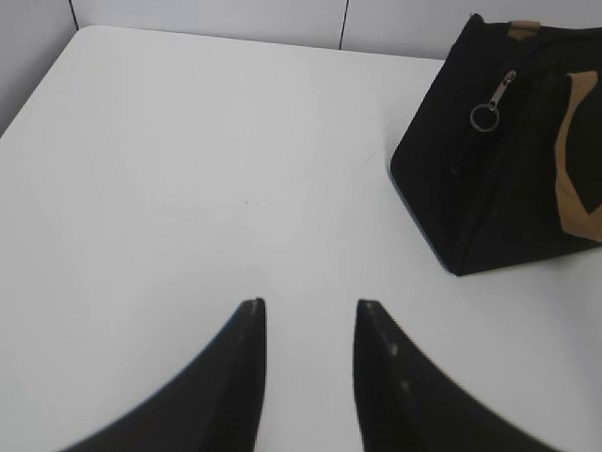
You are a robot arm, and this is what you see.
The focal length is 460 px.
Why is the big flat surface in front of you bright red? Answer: It isn't red; the surface is white.
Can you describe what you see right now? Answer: I see a mostly bare white surface with a black, bag-like item with brown trim at the upper right, and my two dark gripper fingers at the bottom.
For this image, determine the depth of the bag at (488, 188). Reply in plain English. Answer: In this image, the depth of the bag at (488, 188) is roughly 0.361 m.
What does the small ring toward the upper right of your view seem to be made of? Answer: It seems to be made of shiny metal.
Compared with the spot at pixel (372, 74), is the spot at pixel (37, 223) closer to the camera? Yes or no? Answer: Yes.
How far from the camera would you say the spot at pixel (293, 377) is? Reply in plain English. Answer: The estimated depth of the spot at pixel (293, 377) from the camera is 0.330 m.
